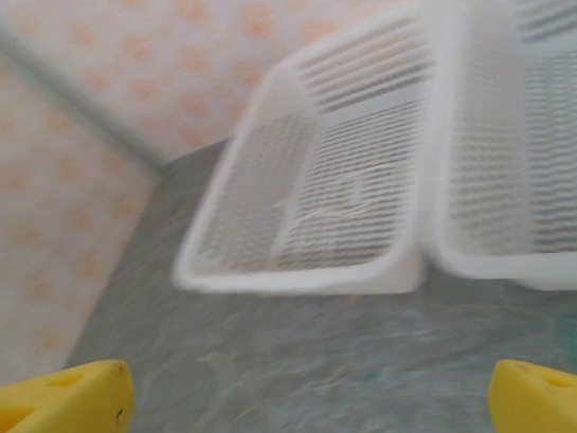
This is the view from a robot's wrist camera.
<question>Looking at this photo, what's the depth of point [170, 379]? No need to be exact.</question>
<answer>Looks like 0.51 m.</answer>
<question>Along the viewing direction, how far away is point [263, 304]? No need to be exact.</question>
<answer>I'd say 0.48 m.</answer>
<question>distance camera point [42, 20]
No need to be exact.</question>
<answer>It's about 0.69 m away.</answer>
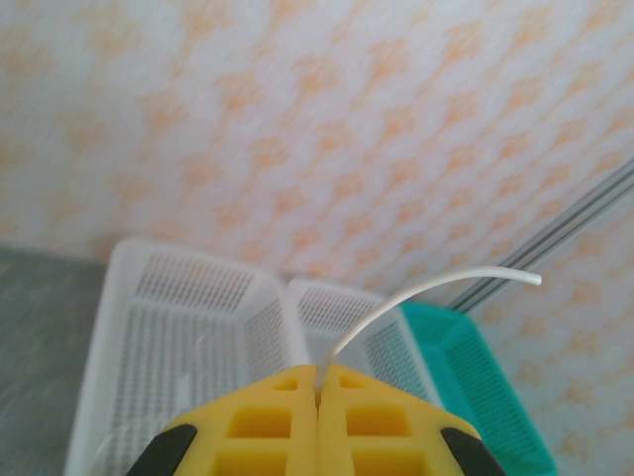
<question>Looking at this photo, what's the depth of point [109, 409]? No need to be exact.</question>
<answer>Looks like 0.47 m.</answer>
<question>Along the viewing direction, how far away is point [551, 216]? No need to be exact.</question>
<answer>I'd say 0.79 m.</answer>
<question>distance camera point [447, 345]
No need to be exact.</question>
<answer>It's about 0.94 m away.</answer>
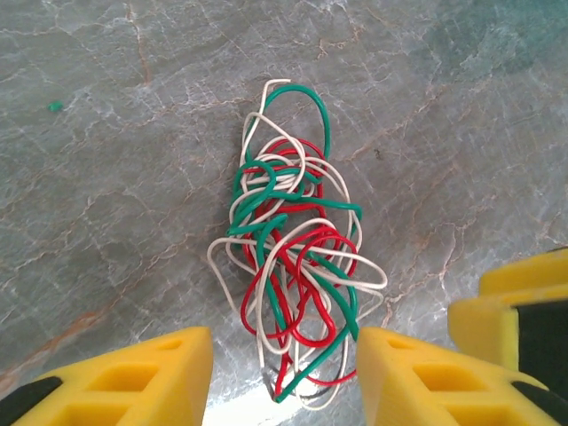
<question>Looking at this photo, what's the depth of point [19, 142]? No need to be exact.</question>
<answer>Looks like 0.14 m.</answer>
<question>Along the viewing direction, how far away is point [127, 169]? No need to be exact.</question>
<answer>I'd say 0.16 m.</answer>
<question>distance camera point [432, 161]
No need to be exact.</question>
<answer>It's about 0.24 m away.</answer>
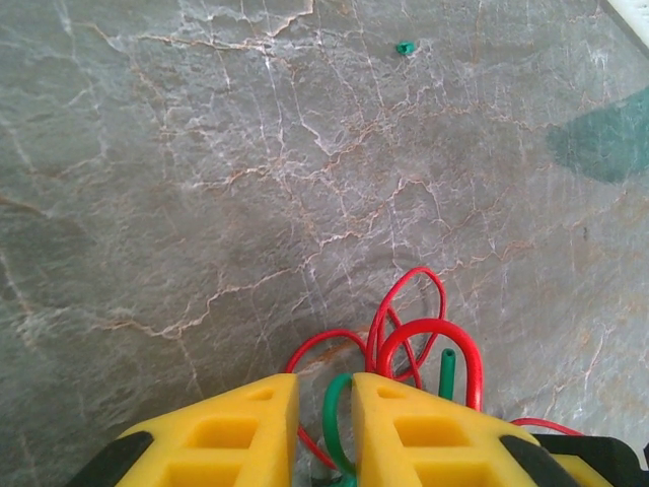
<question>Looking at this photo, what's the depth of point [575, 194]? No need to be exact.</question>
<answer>Looks like 0.22 m.</answer>
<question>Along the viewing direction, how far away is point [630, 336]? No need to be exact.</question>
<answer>I'd say 0.30 m.</answer>
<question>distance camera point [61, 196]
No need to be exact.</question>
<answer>It's about 0.07 m away.</answer>
